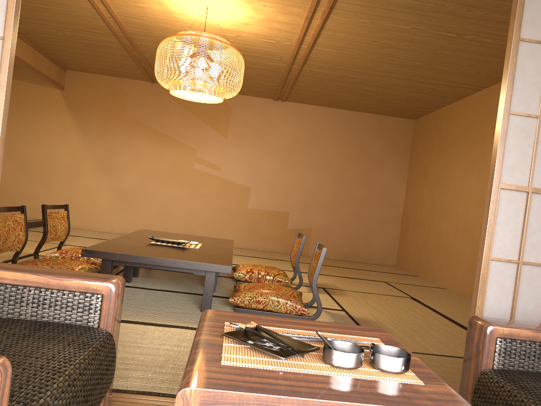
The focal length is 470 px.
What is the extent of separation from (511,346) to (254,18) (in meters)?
3.77

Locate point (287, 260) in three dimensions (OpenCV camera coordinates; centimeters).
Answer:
(25, 71, 692)

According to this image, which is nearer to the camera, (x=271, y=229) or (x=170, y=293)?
(x=170, y=293)

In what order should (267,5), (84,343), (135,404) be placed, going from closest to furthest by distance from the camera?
1. (84,343)
2. (135,404)
3. (267,5)

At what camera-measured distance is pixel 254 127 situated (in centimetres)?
770

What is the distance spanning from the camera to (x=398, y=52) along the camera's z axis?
4792 mm

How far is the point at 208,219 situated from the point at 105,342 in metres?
6.46

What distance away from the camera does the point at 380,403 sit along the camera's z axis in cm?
80

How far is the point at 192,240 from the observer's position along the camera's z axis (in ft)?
14.9

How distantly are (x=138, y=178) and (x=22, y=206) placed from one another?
392 cm

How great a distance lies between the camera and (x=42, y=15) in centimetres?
504

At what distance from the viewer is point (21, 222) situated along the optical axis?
145 inches

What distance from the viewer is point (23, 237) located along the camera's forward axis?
3693 mm

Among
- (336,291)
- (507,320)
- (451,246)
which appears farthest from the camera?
(451,246)

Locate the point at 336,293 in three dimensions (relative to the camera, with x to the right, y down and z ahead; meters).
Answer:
(0.66, 0.81, 4.68)

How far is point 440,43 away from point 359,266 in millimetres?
3769

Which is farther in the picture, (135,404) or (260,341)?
(135,404)

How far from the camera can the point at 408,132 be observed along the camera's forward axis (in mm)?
7885

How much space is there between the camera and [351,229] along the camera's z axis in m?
7.87

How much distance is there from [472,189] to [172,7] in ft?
13.0

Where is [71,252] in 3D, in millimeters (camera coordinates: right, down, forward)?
(-1775, 357, 4180)

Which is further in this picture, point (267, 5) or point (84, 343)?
point (267, 5)

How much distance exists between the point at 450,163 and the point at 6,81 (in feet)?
18.8
